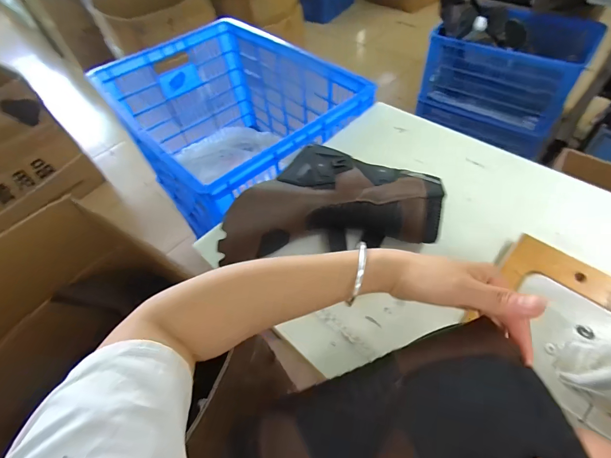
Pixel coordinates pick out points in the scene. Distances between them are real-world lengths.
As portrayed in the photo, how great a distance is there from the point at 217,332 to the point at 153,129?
3.210ft

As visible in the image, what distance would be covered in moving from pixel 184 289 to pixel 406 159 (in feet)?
1.642

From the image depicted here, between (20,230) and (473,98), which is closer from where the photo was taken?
(20,230)

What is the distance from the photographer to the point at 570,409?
350 millimetres

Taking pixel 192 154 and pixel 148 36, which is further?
pixel 148 36

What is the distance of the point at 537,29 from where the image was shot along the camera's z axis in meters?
1.429

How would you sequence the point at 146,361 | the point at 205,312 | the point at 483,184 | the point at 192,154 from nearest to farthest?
the point at 146,361 → the point at 205,312 → the point at 483,184 → the point at 192,154

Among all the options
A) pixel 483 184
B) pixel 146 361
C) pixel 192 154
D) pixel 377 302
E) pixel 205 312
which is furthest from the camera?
pixel 192 154

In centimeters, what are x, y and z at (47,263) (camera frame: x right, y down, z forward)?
(-72.5, 9.7, 92.6)

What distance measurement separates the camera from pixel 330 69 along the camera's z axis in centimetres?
81.6

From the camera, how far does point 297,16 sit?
6.613 ft

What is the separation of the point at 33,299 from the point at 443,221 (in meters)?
1.108

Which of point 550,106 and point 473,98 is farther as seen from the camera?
point 473,98

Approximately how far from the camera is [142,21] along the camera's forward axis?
1.548 meters

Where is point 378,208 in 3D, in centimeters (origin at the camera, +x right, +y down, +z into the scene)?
(11.1, -3.1, 48.3)

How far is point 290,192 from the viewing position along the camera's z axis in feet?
1.568

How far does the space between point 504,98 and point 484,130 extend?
0.165 meters

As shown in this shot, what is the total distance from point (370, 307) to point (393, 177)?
0.698 ft

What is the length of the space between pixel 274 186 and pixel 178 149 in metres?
0.868

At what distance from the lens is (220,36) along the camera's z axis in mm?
1061

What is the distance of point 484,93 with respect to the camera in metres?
1.393

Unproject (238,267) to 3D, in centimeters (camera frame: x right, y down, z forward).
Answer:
(-6.4, 3.7, 30.9)

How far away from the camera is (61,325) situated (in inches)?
40.72
